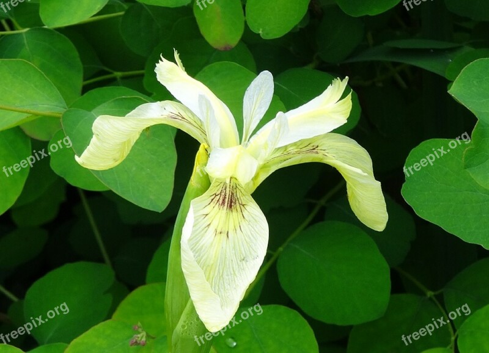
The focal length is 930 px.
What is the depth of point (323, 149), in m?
0.274
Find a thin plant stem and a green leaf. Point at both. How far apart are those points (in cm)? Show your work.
Thin plant stem: at (430, 297), depth: about 36.0 cm
Green leaf: at (142, 157), depth: about 30.9 cm
Difference in the image plane: about 11.8 cm
Depth difference = 36.0 - 30.9 = 5.1 cm
Straight-line distance = sqrt(difference in the image plane^2 + depth difference^2) = sqrt(11.8^2 + 5.1^2) = 12.9 cm
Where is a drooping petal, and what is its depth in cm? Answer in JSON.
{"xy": [222, 250], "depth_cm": 24.9}
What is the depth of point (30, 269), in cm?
49.9
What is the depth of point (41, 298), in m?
0.381
